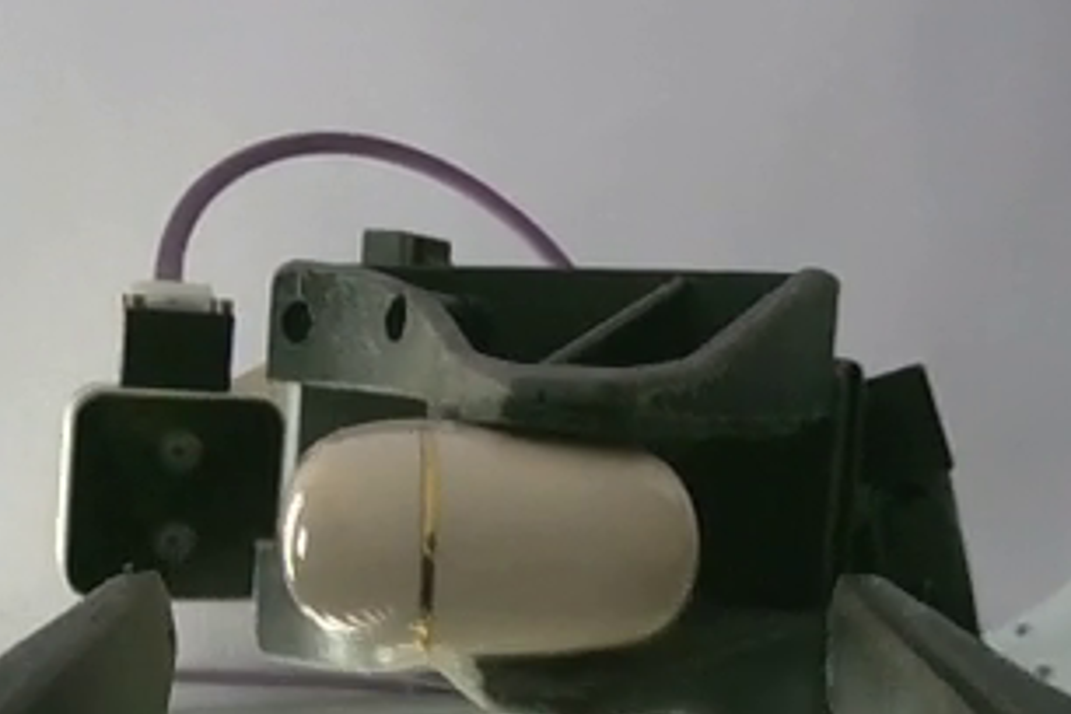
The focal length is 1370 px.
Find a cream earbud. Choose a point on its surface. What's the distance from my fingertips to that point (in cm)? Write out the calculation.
Where the fingertips would meet: at (501, 600), depth ≈ 14.9 cm
Cream earbud: at (442, 544), depth ≈ 13.2 cm
Forward = object depth − fingertip depth = 13.2 − 14.9 = -1.7 cm
Right of the fingertips ≈ -0.5 cm
Down from the fingertips ≈ -0.8 cm
Straight-line distance = √(forward² + right² + down²) = √((-1.7)² + (-0.5)² + (-0.8)²) = 1.9 cm
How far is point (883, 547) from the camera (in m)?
0.335
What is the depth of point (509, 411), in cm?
14.3
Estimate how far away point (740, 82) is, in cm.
66.6
